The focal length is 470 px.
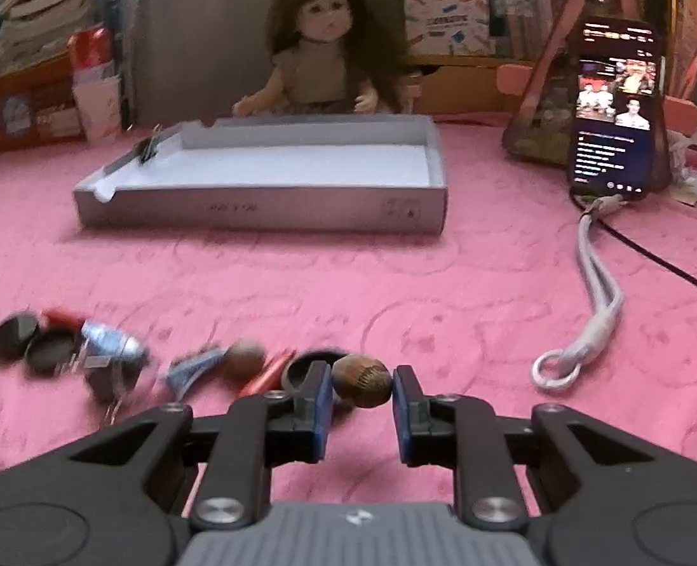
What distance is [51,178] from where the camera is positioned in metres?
0.50

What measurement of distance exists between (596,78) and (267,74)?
45.2 cm

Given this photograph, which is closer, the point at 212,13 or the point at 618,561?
the point at 618,561

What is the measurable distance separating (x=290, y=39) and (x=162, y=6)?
246 mm

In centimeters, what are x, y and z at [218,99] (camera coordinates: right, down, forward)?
(-19.5, -27.1, 64.9)

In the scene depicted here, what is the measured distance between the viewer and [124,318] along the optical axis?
0.25 m

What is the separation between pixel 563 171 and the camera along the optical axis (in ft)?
1.46

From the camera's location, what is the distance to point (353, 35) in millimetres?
530

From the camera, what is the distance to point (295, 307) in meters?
0.26

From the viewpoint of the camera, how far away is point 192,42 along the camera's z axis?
620 millimetres

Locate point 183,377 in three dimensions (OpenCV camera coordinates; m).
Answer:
(-0.073, 0.042, 0.200)

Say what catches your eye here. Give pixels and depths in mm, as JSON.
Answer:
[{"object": "lit phone", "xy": [614, 110], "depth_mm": 356}, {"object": "brown walnut-like ball", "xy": [361, 380], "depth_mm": 133}]

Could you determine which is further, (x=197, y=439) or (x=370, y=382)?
(x=370, y=382)

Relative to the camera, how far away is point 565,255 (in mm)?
301

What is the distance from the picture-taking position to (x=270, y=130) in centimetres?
52.4

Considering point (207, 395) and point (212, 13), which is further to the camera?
point (212, 13)

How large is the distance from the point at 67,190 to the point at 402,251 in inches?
15.19

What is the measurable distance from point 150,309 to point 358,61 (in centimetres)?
42.3
